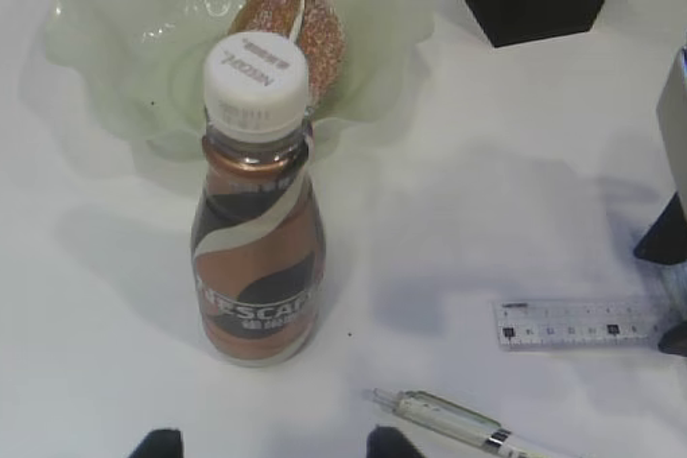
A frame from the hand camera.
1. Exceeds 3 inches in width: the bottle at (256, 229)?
no
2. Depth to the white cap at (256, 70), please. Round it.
8 inches
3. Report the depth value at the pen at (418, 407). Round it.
12 inches
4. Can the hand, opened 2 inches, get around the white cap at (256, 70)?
yes
